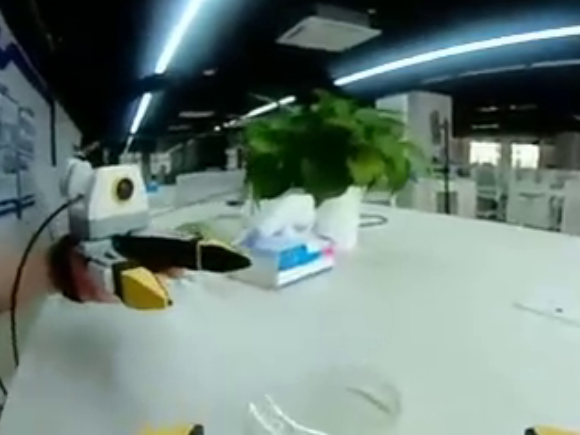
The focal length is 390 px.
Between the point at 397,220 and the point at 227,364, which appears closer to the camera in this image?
the point at 227,364

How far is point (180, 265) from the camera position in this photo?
1.190ft

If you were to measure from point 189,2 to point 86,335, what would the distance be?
398.4 cm

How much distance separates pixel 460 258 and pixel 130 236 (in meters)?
0.561

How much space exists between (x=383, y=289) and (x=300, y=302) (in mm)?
119

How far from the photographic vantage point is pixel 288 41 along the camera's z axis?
14.382 ft

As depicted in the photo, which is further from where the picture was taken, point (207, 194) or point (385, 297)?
point (207, 194)

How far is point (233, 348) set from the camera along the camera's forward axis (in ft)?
1.206

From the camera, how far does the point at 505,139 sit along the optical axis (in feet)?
14.813

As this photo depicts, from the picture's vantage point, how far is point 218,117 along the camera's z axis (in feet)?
19.075

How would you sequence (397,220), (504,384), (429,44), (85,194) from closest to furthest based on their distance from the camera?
(504,384) → (85,194) → (397,220) → (429,44)

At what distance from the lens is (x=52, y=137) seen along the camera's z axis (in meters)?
5.116

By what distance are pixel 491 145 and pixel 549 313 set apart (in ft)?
16.426

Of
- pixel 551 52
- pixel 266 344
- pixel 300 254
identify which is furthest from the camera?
pixel 551 52

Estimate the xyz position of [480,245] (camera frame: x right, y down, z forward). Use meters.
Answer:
(0.405, 0.058, 0.759)

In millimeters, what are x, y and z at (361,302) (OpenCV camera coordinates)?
(88, 107, 474)

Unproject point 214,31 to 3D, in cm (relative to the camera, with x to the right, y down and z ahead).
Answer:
(-99.5, -222.4, 427.4)

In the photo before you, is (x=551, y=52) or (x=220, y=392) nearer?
(x=220, y=392)

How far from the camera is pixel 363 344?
1.182ft

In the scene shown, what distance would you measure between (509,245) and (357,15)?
381.8 centimetres

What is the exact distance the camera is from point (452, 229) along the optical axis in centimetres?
96.6

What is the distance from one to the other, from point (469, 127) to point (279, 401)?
5.371 meters

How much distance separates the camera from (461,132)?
16.120ft
